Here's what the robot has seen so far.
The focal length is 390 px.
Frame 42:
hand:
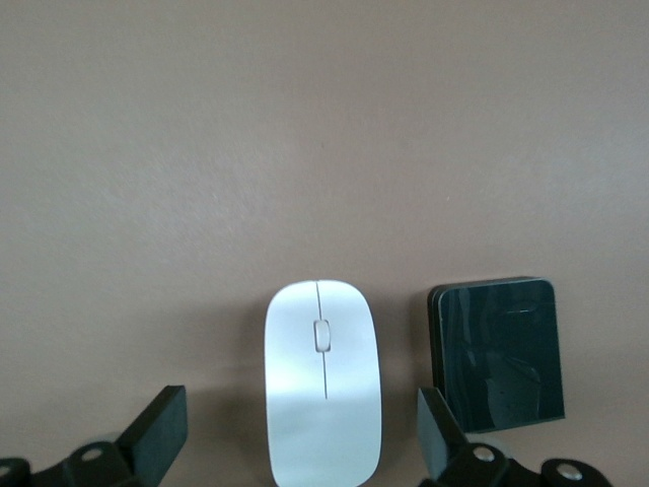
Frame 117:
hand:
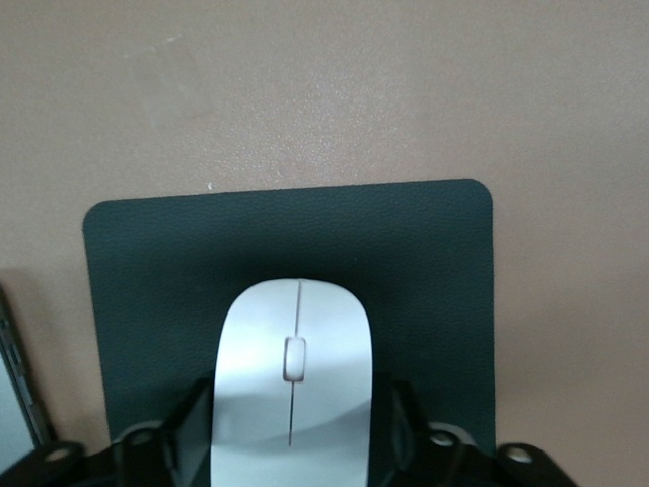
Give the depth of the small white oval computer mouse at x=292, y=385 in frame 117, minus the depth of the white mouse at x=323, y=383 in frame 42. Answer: -0.058 m
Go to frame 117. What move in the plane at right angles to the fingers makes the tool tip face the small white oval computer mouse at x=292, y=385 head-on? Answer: 0.002 m to the left, 0.015 m up
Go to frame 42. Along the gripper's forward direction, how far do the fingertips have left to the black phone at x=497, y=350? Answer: 0.055 m
